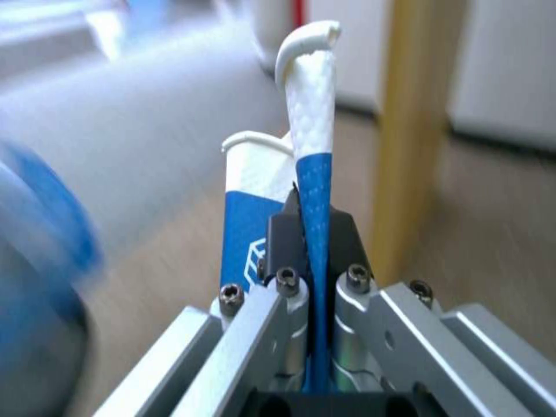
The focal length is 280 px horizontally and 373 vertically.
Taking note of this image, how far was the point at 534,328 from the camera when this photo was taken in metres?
0.435

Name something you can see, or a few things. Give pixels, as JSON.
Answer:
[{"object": "cup", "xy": [249, 197]}]

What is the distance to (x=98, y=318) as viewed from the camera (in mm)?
522

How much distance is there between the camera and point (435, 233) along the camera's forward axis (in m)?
0.576

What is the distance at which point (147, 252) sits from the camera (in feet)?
2.019

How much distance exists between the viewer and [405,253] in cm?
55.6
